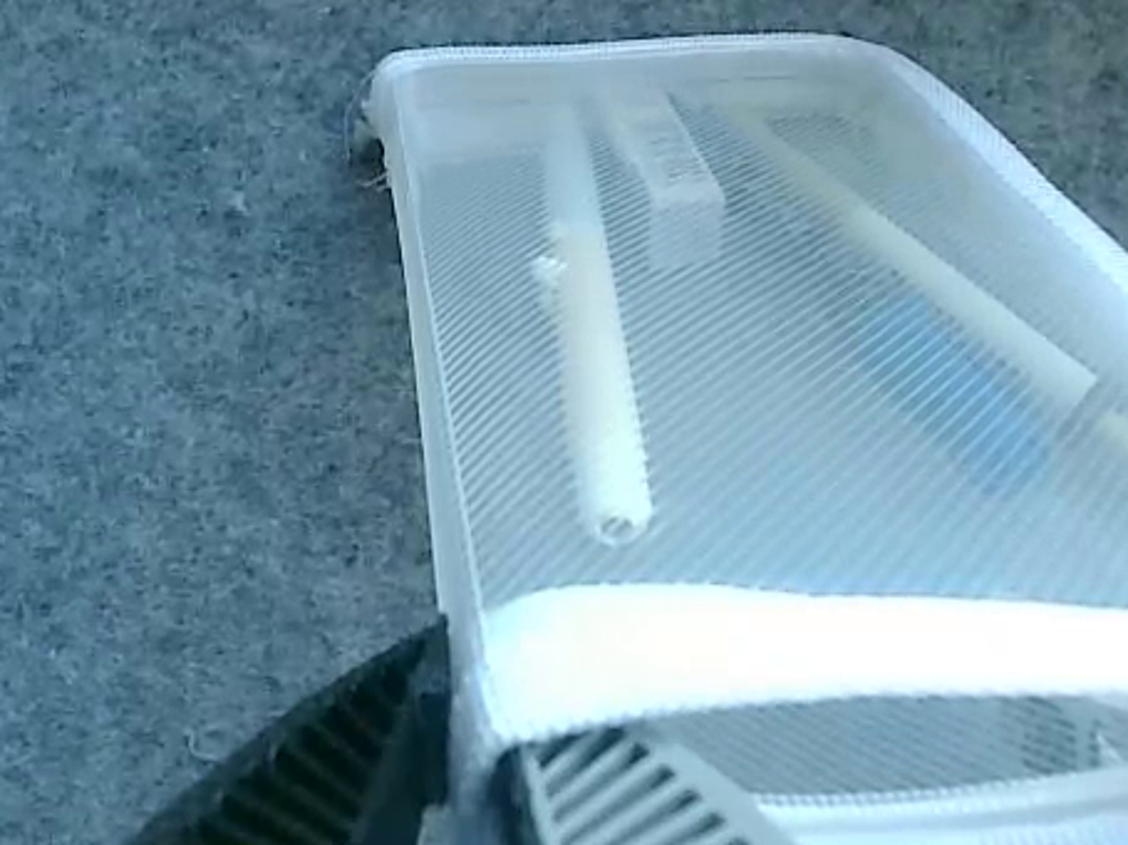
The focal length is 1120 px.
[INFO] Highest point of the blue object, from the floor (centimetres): 6.5
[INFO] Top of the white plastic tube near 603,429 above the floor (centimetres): 8.6
